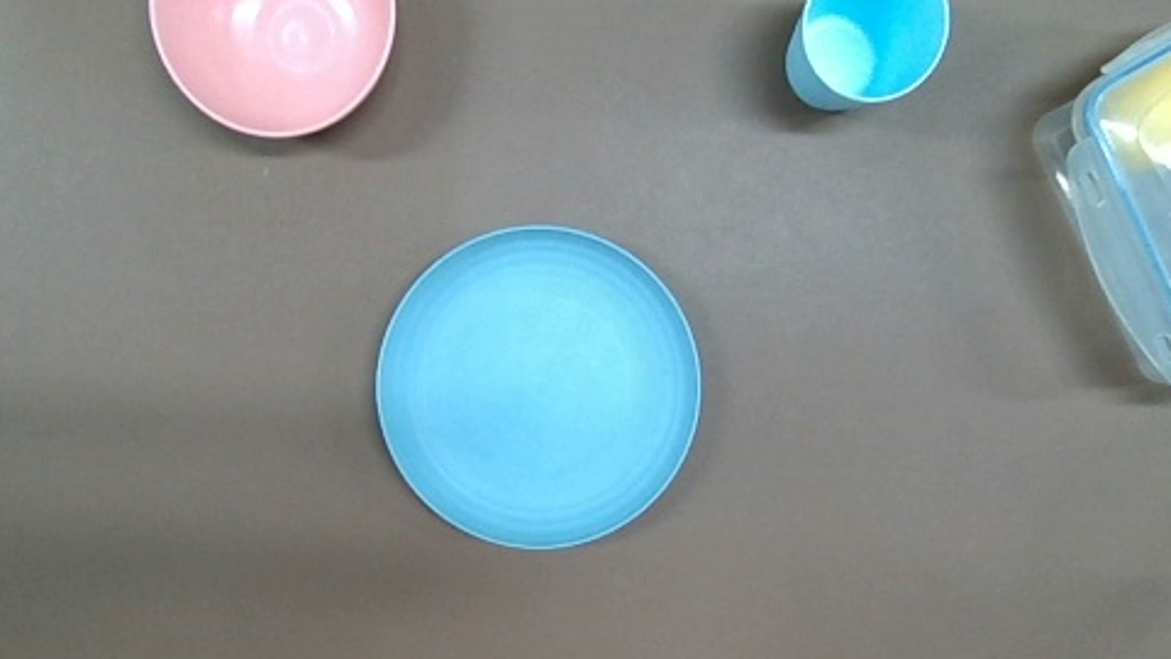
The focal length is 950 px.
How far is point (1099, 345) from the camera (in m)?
0.599
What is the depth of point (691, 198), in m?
0.587
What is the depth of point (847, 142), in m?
0.580
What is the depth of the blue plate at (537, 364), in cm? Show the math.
Actual span ≈ 20.5 cm
Edge pixels: (376, 388), (698, 388)
Span in the image = 698 - 376 = 322 px
Depth = focal length * actual span / span in the image = 950 * 20.5 / 322 = 60.5 cm
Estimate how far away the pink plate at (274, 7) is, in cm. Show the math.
Actual span ≈ 13.9 cm
Edge pixels: (150, 7), (393, 7)
Span in the image = 393 - 150 = 243 px
Depth = focal length * actual span / span in the image = 950 * 13.9 / 243 = 54.3 cm
